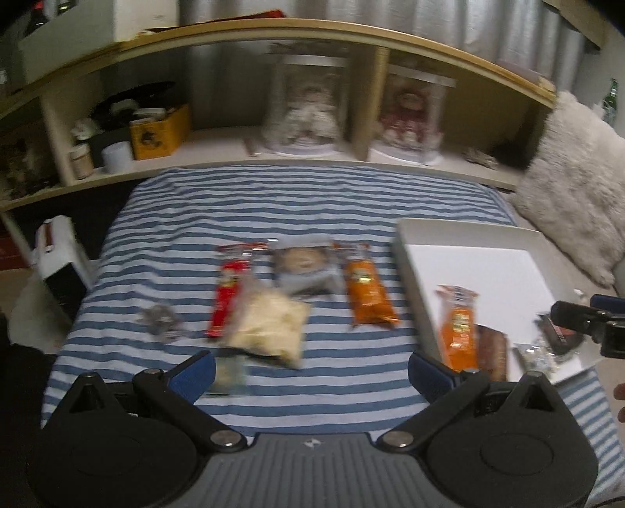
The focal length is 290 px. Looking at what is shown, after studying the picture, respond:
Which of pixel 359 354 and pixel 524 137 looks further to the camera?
pixel 524 137

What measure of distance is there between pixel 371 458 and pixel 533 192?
74.9cm

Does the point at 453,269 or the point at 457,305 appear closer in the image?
the point at 457,305

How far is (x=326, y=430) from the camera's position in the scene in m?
0.25

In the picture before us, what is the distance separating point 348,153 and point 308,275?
382 millimetres

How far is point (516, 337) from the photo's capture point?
345mm

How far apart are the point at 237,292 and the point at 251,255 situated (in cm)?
6.3

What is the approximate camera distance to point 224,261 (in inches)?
13.29

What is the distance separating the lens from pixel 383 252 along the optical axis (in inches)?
16.54

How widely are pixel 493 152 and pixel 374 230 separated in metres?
0.71

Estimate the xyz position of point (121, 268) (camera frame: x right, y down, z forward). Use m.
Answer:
(-0.260, -0.022, 0.336)

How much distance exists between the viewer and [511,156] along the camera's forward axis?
2.546ft

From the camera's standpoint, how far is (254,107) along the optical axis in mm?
705

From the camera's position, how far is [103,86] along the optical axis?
52.3 centimetres

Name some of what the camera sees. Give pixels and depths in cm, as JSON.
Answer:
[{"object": "grey cookie pack", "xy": [303, 270], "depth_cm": 34.5}, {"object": "orange packet", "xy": [367, 291], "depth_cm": 34.0}, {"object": "yellow box", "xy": [158, 131], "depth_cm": 51.6}, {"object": "pale yellow bag", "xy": [270, 326], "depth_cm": 28.8}, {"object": "red stick pack", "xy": [229, 293], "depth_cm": 30.8}, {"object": "shelf", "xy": [221, 140], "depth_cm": 62.2}]

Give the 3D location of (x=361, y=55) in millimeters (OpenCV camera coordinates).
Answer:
(99, -458, 444)

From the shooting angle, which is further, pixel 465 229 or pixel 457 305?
pixel 465 229

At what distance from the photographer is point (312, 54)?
426mm
